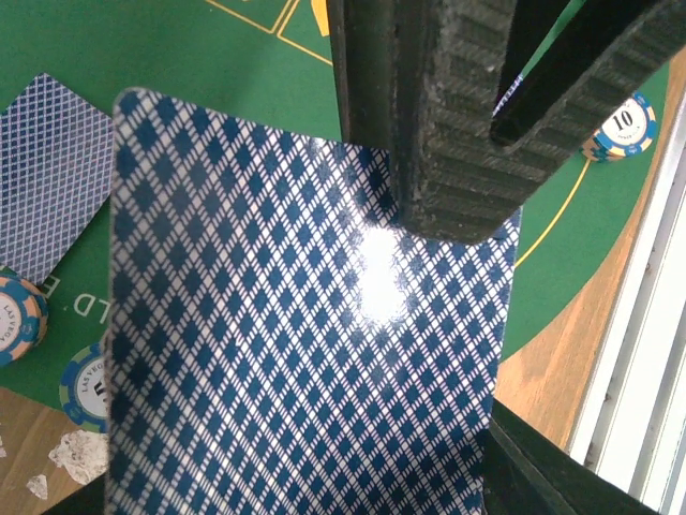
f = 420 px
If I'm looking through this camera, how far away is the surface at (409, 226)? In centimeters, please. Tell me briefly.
The distance between the lens and the surface at (409, 226) is 5.7 centimeters.
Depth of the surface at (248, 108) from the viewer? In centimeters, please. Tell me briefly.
The z-distance from the camera to the surface at (248, 108) is 21.6 centimeters.
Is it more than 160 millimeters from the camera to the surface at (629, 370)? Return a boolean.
true
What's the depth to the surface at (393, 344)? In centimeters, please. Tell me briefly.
The range from the camera to the surface at (393, 344) is 6.4 centimeters.
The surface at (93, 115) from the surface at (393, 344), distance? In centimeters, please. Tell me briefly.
The real-world distance between the surface at (93, 115) and the surface at (393, 344) is approximately 20.3 centimeters.
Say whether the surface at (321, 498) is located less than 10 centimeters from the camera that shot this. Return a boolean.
true
